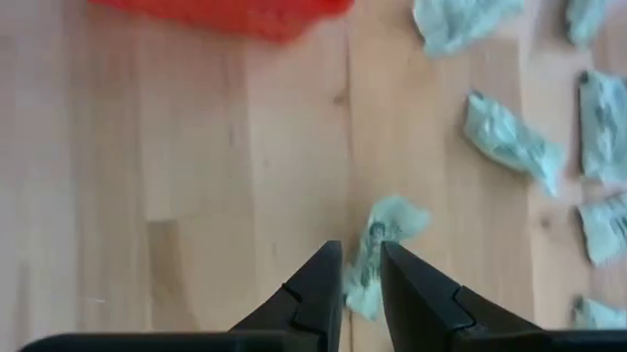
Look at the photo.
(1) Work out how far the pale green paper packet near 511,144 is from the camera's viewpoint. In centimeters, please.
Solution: Around 17.1 centimeters
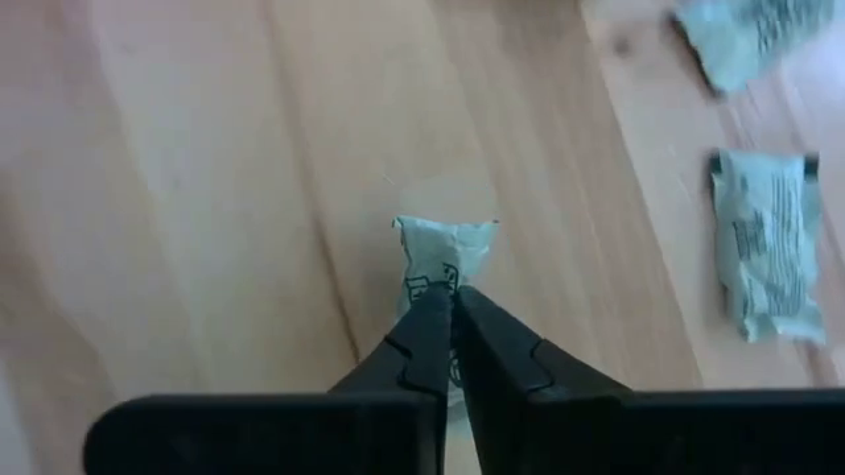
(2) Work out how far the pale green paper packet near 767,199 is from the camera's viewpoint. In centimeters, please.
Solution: Around 12.6 centimeters
